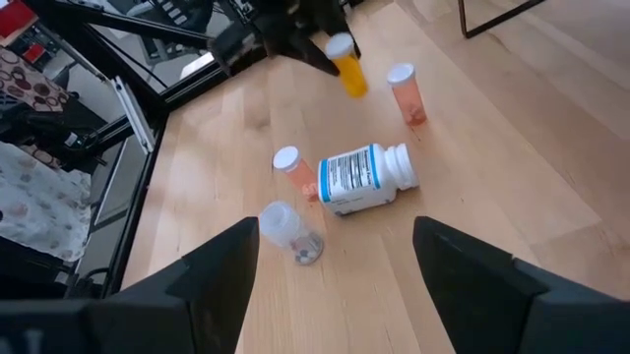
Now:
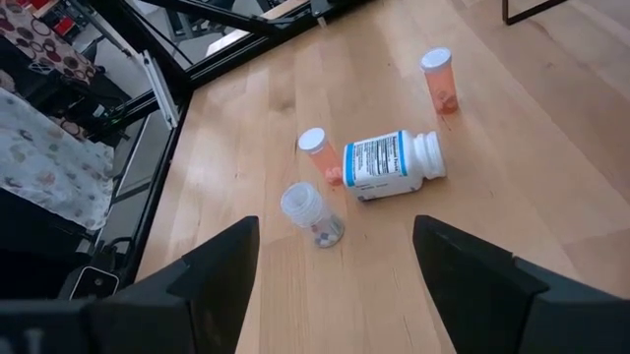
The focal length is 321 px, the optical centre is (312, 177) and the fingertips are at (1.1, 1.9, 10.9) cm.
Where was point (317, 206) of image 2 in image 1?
[295, 224]
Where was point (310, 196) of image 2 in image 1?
[287, 214]
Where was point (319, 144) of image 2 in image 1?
[293, 161]
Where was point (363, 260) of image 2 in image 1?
[344, 274]
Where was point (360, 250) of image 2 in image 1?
[340, 265]
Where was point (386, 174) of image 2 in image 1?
[360, 188]
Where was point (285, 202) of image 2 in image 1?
[263, 221]
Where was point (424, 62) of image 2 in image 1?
[390, 77]
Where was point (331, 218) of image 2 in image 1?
[309, 235]
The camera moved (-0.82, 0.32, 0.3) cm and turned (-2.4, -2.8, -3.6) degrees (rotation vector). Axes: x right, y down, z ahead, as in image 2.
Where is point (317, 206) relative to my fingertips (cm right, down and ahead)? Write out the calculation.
In image 1: (295, 224)
Lens distortion: small
Corrected for the turn = (295, 224) rotated by (2.4, 2.8, 3.6) degrees = (308, 210)
Disparity in x = 308 - 317 = -9 px, too small to triangulate
Estimated depth ≈ 25.6 cm
Right of the camera = (x - centre x) · depth / focal length = (317 - 312) · 25.6 / 321 = 0.4 cm
Down from the camera = (y - centre y) · depth / focal length = (206 - 177) · 25.6 / 321 = 2.3 cm
From the fingertips = (right, down, depth) - fingertips = (0.4, 2.3, 25.6) - (1.1, 1.9, 10.9) = (-0.7, 0.4, 14.7) cm
Between the fingers? no
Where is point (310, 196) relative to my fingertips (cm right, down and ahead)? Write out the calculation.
In image 1: (287, 214)
Lens distortion: small
Corrected for the turn = (287, 214) rotated by (2.4, 2.8, 3.6) degrees = (301, 199)
Disparity in x = 301 - 310 = -9 px, too small to triangulate
Estimated depth ≈ 25.5 cm
Right of the camera = (x - centre x) · depth / focal length = (310 - 312) · 25.5 / 321 = -0.2 cm
Down from the camera = (y - centre y) · depth / focal length = (196 - 177) · 25.5 / 321 = 1.5 cm
From the fingertips = (right, down, depth) - fingertips = (-0.2, 1.5, 25.5) - (1.1, 1.9, 10.9) = (-1.3, -0.4, 14.6) cm
Between the fingers? no
